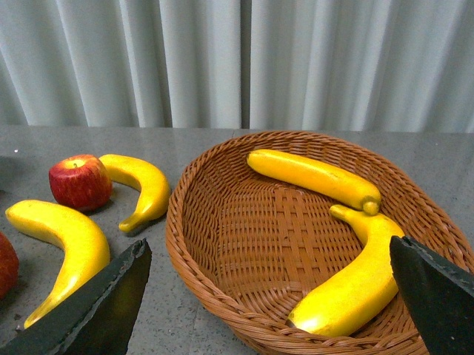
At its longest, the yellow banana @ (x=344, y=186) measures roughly 17.9 centimetres.
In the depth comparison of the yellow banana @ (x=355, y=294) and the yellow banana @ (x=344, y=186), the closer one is the yellow banana @ (x=355, y=294).
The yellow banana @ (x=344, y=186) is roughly 3.9 centimetres across.
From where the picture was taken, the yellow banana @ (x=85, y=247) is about 27.7 centimetres away.
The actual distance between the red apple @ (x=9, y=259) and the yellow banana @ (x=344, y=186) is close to 35.5 centimetres.
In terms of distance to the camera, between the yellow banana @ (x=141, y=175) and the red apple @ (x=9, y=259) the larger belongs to the yellow banana.
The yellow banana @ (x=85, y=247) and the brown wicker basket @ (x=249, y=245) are 16.1 centimetres apart.
